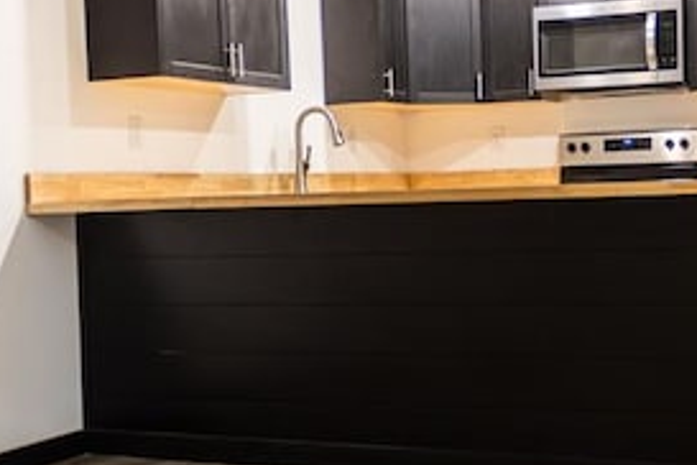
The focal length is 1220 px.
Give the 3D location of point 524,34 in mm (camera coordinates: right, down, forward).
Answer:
(913, -1026, 6276)

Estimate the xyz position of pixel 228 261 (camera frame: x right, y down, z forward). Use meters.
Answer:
(-0.40, 0.10, 4.22)

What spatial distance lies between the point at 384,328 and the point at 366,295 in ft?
0.40

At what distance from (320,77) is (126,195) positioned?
65.1 inches

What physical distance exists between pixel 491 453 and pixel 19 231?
1.79 m

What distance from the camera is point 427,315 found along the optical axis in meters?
3.82

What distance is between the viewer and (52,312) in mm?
4460

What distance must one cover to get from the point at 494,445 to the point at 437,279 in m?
0.54

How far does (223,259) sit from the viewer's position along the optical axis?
4.23 m

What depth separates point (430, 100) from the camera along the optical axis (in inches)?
245

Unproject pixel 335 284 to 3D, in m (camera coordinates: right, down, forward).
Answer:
(-0.04, 0.17, 3.99)

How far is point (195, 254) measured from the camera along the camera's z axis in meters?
4.29

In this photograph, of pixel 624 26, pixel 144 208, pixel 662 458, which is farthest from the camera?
pixel 624 26

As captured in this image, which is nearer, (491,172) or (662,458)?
(662,458)

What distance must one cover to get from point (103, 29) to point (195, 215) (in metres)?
0.80

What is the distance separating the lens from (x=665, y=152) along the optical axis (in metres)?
6.03

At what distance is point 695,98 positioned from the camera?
607cm

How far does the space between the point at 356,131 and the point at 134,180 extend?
182cm

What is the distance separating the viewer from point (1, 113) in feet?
13.9

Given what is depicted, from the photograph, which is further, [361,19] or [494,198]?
[361,19]

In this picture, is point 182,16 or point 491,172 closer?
point 182,16

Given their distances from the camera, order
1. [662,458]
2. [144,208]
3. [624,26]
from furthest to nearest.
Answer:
[624,26] > [144,208] > [662,458]

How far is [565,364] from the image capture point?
141 inches
